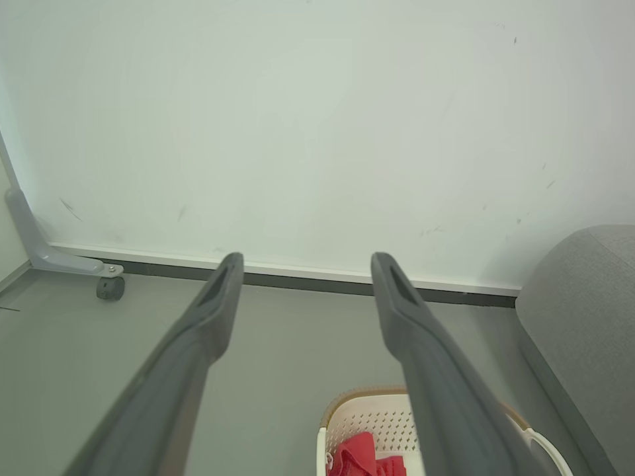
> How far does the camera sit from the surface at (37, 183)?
It's 652 millimetres away.
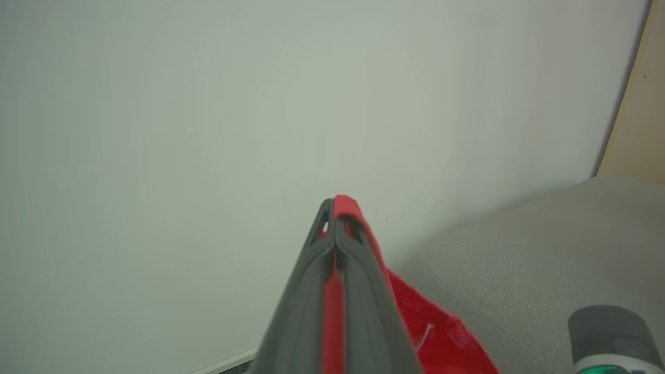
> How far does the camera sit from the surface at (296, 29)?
It's 423 millimetres away.
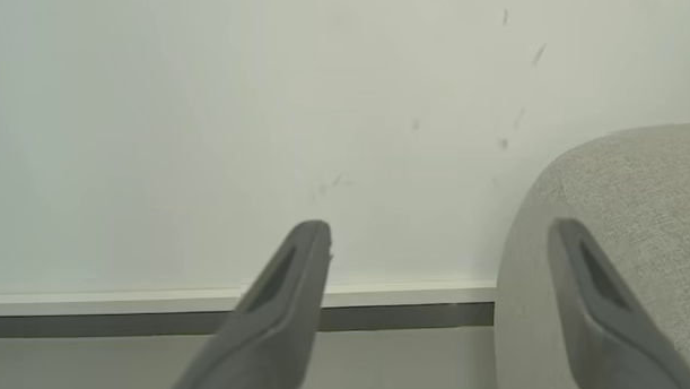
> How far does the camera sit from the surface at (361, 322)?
It's 677 millimetres away.
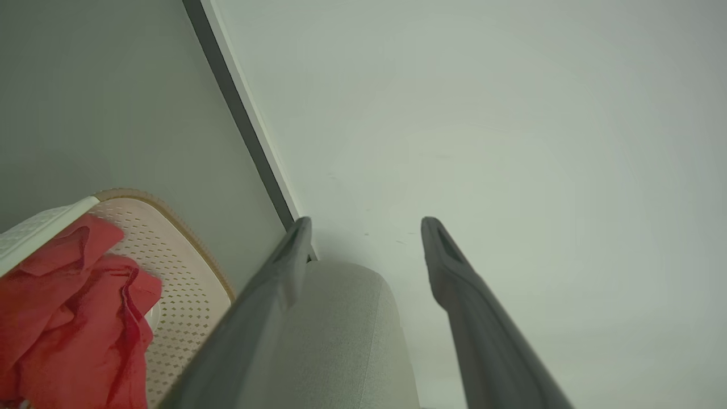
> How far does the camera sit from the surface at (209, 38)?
It's 537 millimetres away.
